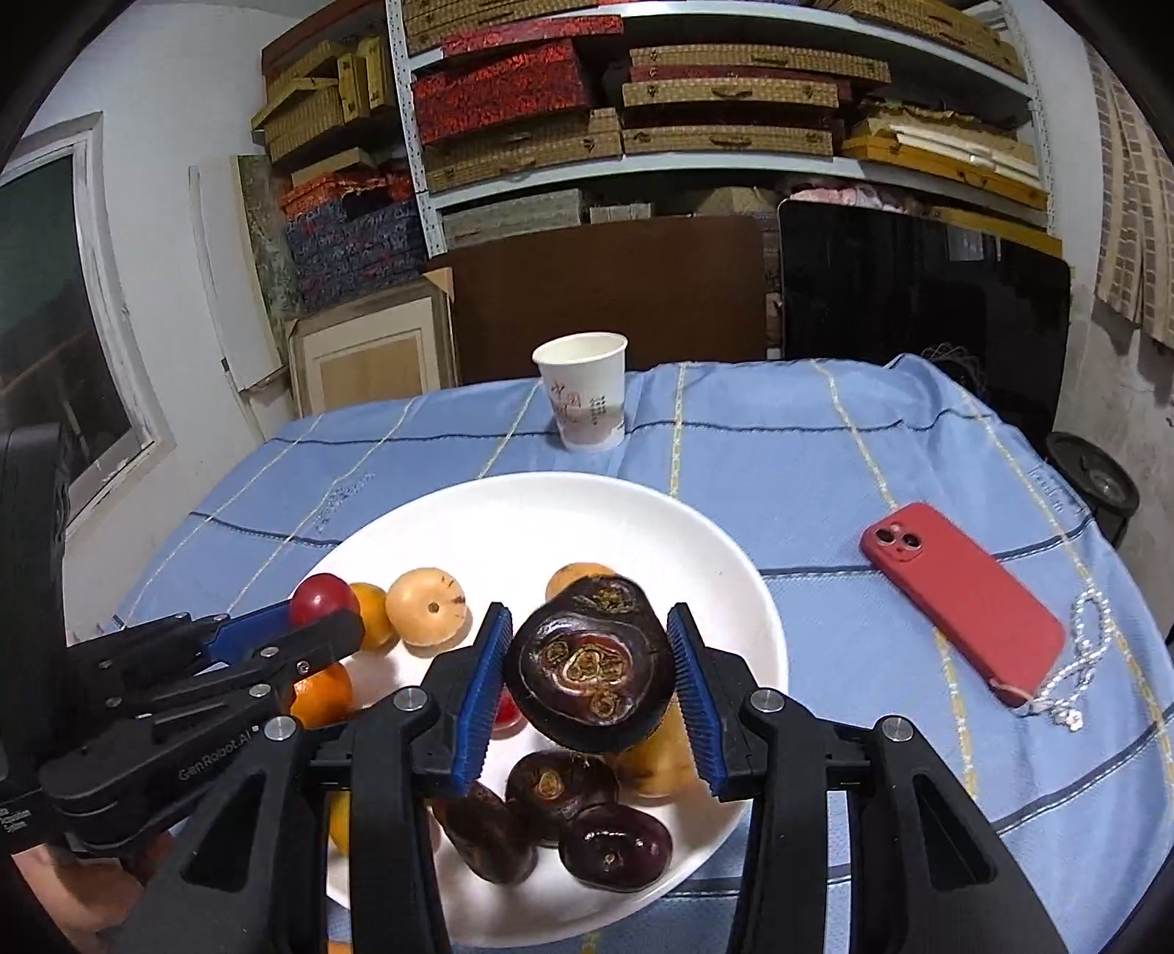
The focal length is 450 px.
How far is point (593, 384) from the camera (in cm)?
32.6
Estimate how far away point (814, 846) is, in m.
0.04
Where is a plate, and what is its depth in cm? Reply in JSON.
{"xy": [551, 492], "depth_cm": 27.7}
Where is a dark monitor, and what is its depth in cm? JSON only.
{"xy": [925, 309], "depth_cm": 82.0}
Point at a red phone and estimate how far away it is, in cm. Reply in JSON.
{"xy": [962, 599], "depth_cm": 18.1}
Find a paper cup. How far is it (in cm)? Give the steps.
Position in the image: (584, 390)
Endpoints: (546, 391), (625, 391)
Apparent size = 625 - 546 = 79 px
Actual size ≈ 6.1 cm
Depth = focal length * actual size / apparent size = 450 * 6.1 / 79 = 34.7 cm
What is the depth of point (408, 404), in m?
0.50
